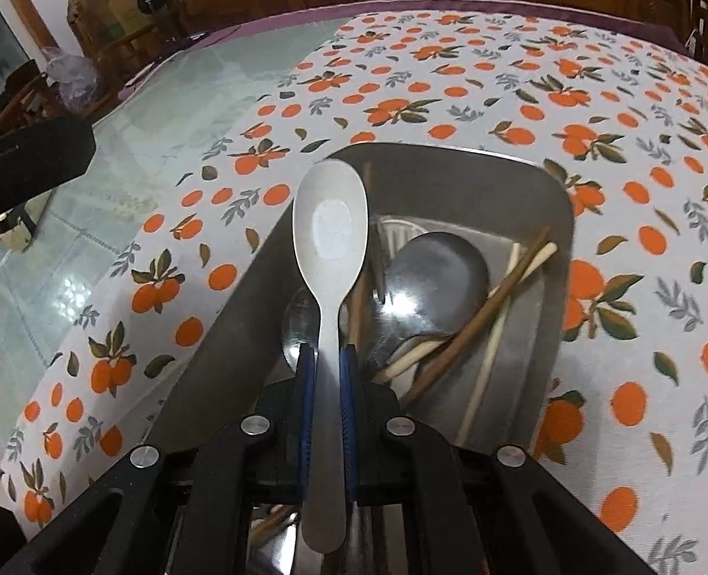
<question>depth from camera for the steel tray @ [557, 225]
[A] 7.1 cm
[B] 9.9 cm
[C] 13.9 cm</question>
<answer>[C]</answer>
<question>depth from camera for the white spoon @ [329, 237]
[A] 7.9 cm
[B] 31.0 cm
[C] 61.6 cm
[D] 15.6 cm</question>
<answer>[D]</answer>
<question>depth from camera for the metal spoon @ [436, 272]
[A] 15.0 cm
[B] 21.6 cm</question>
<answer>[A]</answer>
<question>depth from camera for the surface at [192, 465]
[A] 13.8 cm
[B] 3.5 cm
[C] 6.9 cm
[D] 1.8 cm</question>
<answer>[C]</answer>
